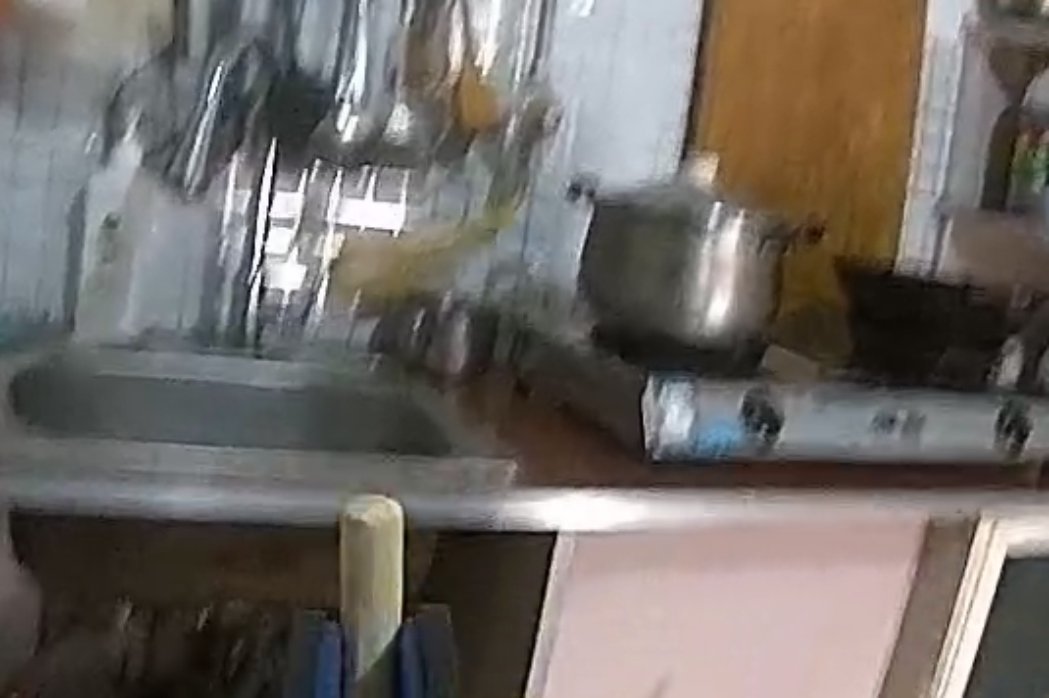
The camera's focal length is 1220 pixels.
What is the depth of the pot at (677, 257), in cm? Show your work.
Physical span ≈ 24.4 cm
Opposite edges: (581, 263), (789, 251)
Span in the image = √((789 - 581)² + (263 - 251)²) = 208 px
Depth = focal length × physical span / span in the image = 1220 × 24.4 / 208 = 143.1 cm
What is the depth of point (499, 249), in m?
1.654
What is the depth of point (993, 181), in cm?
186.3
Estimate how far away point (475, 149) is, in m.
1.602
